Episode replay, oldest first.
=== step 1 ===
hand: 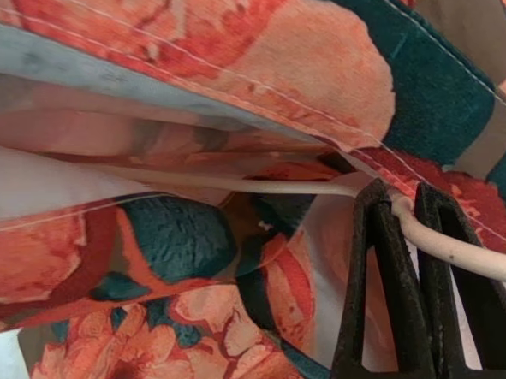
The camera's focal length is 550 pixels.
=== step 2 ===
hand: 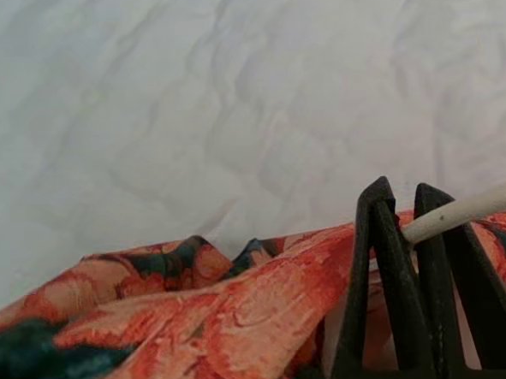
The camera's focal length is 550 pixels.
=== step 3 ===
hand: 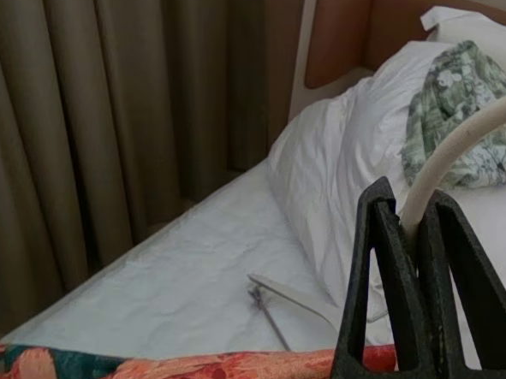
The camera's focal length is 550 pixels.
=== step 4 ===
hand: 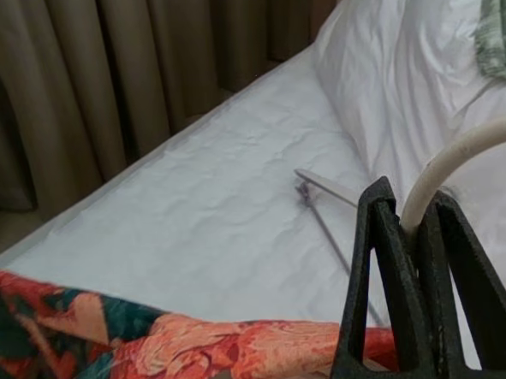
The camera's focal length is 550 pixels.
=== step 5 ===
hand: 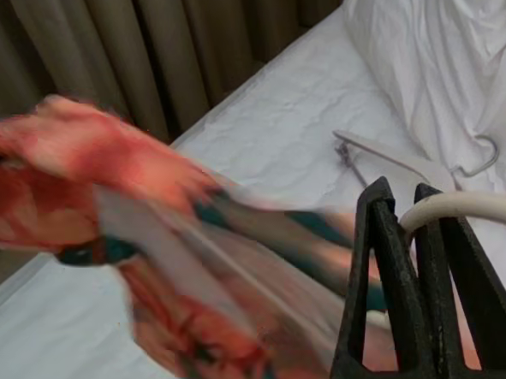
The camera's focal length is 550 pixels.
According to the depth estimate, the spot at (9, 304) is 95.5cm from the camera.
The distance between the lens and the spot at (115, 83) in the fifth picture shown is 169.1cm.
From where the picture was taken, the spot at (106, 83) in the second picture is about 60.9cm away.
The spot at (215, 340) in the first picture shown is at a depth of 40.9cm.
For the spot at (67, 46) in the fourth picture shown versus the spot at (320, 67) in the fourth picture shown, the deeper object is the spot at (67, 46) in the fourth picture shown.
